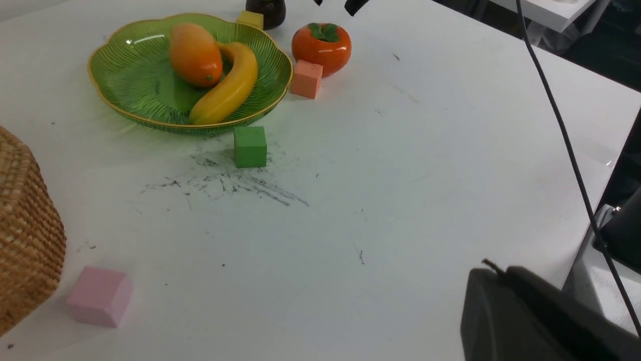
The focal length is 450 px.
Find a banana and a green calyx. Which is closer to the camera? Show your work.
Banana: pixel (228, 96), depth: about 54.5 cm
Green calyx: pixel (323, 31), depth: about 63.7 cm
Compare the depths: 54.5 < 63.7
Closer: banana
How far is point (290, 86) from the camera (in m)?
0.626
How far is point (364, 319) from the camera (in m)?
0.427
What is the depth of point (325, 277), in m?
0.452
